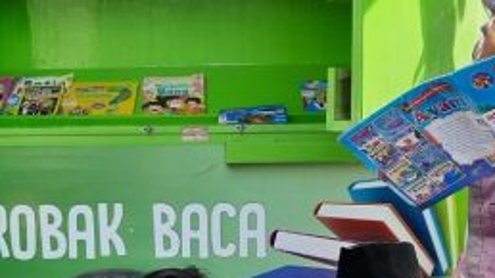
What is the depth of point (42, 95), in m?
3.793
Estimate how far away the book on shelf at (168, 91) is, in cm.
379.7
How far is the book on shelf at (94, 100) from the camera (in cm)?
377.3
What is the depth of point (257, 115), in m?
3.441
